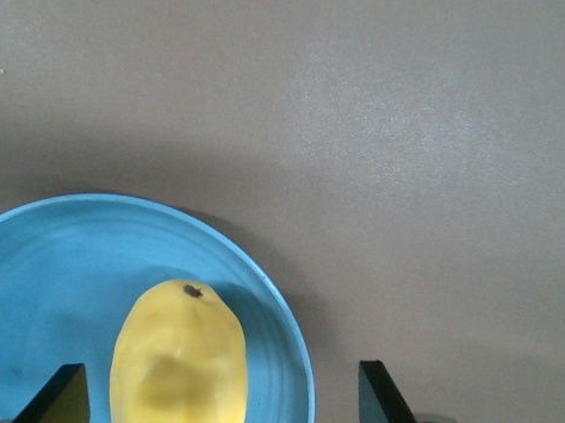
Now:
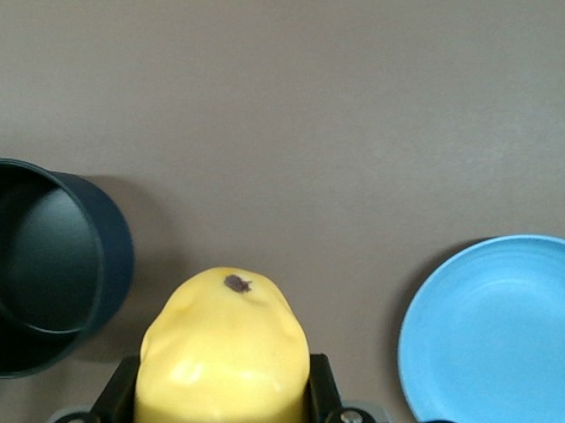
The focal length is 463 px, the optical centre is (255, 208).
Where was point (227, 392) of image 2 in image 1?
moved
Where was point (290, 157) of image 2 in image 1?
out of view
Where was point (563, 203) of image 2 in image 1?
[261, 165]
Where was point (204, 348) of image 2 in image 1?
moved
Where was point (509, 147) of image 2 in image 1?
[198, 42]
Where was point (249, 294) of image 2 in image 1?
moved
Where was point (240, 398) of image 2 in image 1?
moved
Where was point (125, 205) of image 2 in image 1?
out of view
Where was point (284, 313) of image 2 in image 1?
moved
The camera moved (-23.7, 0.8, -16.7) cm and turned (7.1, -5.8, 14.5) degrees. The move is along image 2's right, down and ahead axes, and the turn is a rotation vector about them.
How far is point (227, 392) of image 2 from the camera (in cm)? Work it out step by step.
Same point in image 1: it moved, so can't triangulate
Depth by eye ≈ 11.5 cm
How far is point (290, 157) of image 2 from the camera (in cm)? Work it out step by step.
Same point in image 1: out of view, so can't triangulate
Depth by eye ≈ 41.5 cm
